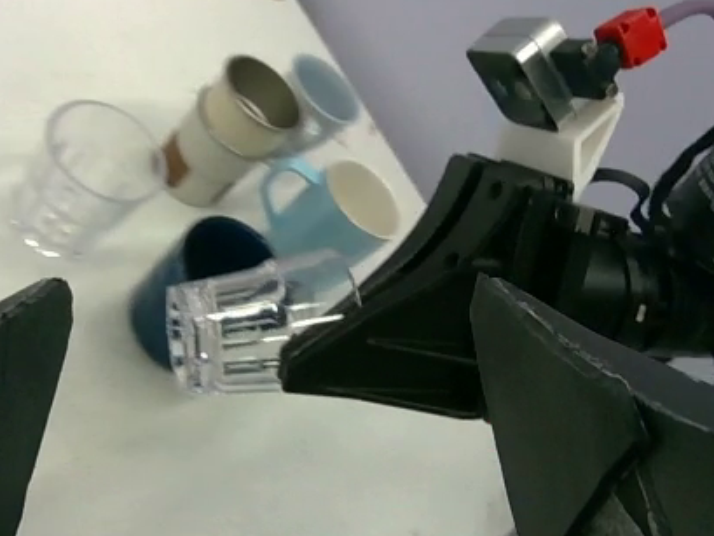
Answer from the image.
Operator: What's the additional depth of the spot at (608,164) compared with the spot at (569,84) in centimeters? Roughly is fine.
Robot: 52
Operator: Measured from the camera, is the spot at (234,313) farther than the spot at (189,32)? Yes or no?
Robot: no
Operator: Given the spot at (316,152) and the spot at (89,351), return the one farther from the camera.
Robot: spot at (316,152)
Operator: Between the spot at (608,164) and the spot at (89,351), what's the distance in centimeters? Roughly is fine.
Robot: 60
Operator: From the camera's point of view, is the spot at (323,276) more than 50 cm away? Yes or no?
Robot: no
Operator: Taking depth into account, what's the distance between the spot at (189,32) and the spot at (316,152) in centimeters? Roughly is fine.
Robot: 19
